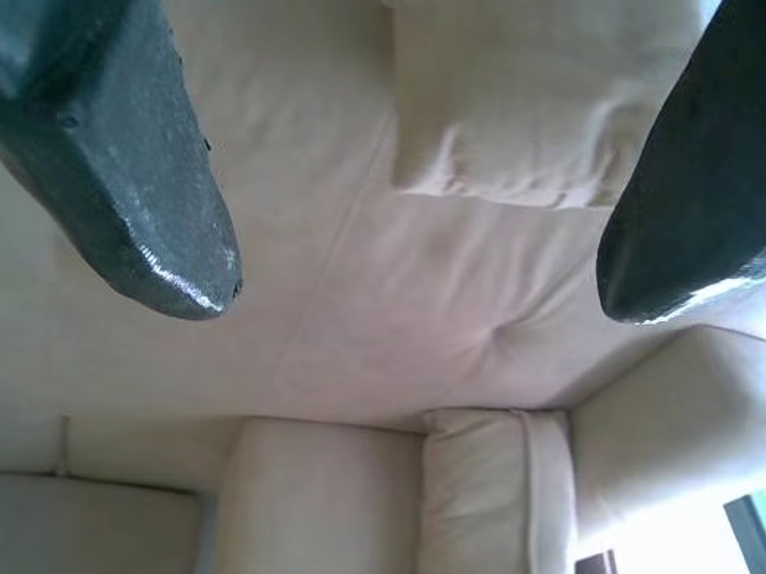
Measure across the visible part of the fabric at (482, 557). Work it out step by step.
Physical span ≈ 26.0 cm
Edges: (418, 557), (573, 557)
Span in the image = 573 - 418 = 155 px
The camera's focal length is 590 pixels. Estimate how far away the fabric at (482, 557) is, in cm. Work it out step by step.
Distance from the camera = focal length · physical span / span in the image = 590 · 26.0 / 155 = 99.0 cm
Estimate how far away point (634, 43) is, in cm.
40.5
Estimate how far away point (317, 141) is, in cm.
55.4
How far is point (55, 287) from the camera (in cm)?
73.3
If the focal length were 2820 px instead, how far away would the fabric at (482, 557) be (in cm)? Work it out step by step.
Distance from the camera = focal length · physical span / span in the image = 2820 · 26.0 / 155 = 473.0 cm
